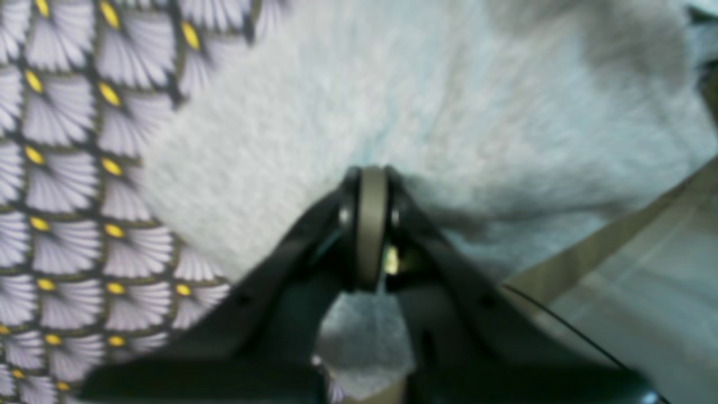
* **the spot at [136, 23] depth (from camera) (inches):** 4.4
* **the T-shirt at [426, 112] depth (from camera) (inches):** 5.1
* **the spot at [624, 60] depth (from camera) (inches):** 5.6
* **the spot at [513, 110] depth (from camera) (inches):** 5.3
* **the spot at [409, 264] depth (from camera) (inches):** 3.5
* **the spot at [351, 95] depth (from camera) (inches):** 4.8
